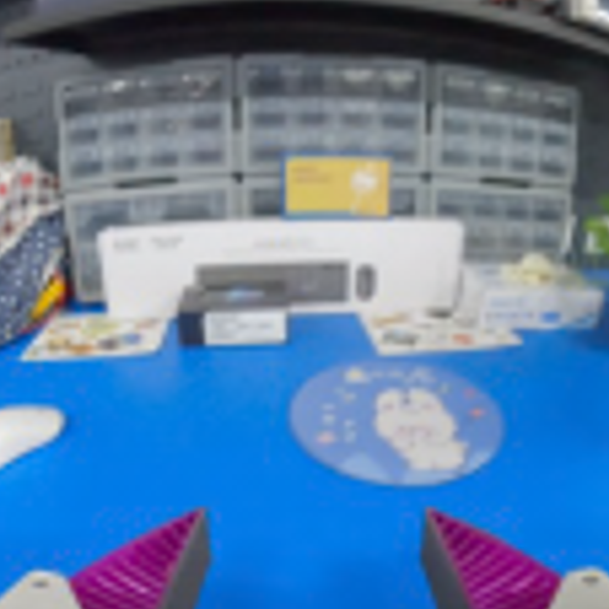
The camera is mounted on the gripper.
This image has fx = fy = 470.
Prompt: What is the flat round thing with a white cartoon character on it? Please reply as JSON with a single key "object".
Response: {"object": "round mat"}

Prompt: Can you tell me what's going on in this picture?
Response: A gripper with two purple-ridged fingers faces a bright blue tabletop holding a round mat, several boxes and printed sheets, with clear-fronted storage drawers behind them.

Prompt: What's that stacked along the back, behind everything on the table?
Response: It's a set of grey storage organizers with clear-fronted compartments.

Prompt: Measured from the camera, is the point at 266,277 farther than the spot at pixel 439,433? Return a boolean.
Response: True

Prompt: closer to camera: the spot at pixel 304,24 or the spot at pixel 363,450? Reply in plain English.
Response: The spot at pixel 363,450.

